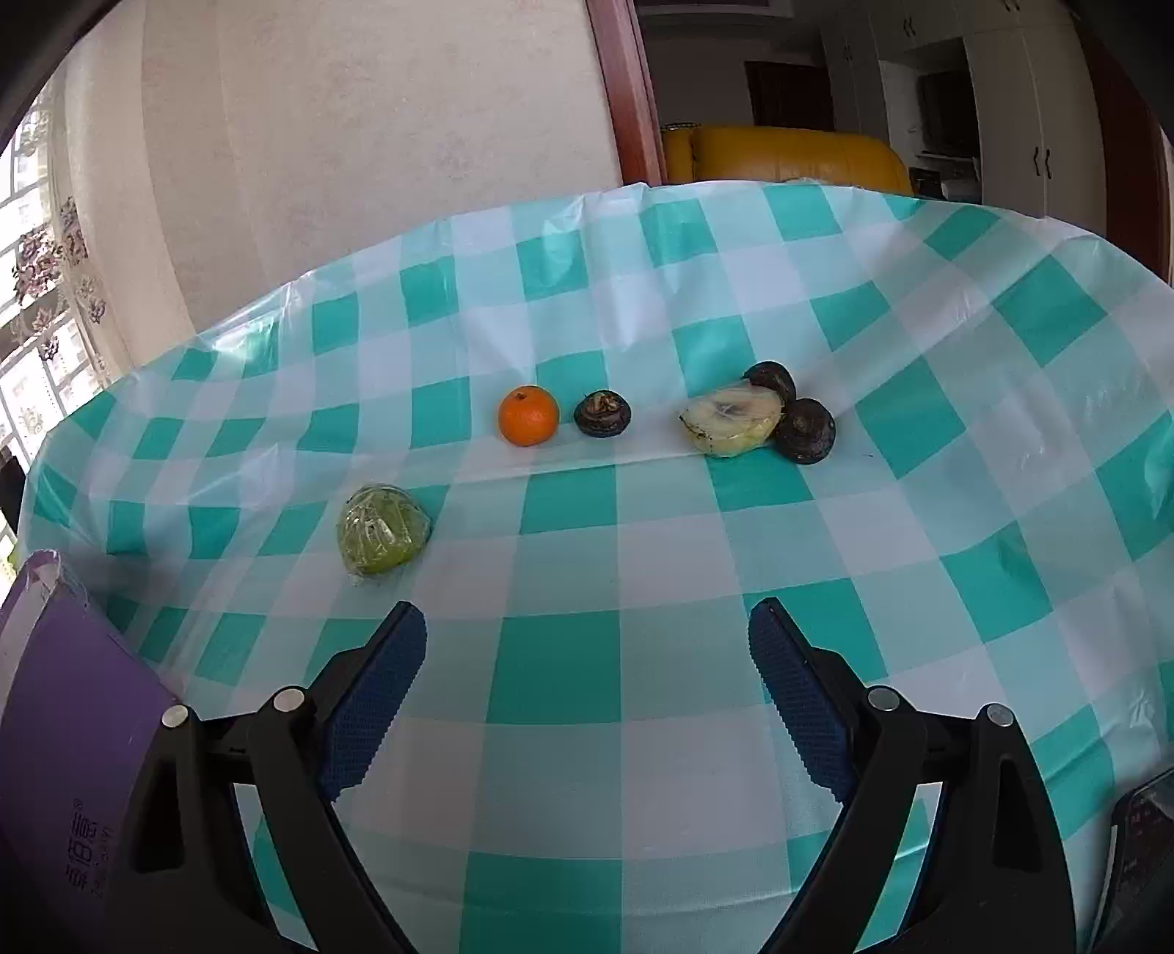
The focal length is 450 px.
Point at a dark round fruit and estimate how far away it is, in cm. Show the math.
Location: (602, 414)
Opposite edges: (574, 421), (630, 407)
Size in the image = √((630 - 574)² + (421 - 407)²) = 58 px
True size ≈ 4.0 cm
Depth = focal length × true size / size in the image = 450 × 4.0 / 58 = 31.0 cm
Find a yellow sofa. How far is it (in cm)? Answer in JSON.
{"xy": [785, 153], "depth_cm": 94.4}
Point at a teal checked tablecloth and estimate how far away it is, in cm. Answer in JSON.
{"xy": [660, 557], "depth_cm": 22.6}
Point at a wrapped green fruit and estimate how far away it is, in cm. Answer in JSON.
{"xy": [382, 533], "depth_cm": 24.1}
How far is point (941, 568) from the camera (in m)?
0.179
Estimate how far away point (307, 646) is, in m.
0.212
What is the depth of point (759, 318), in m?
0.310
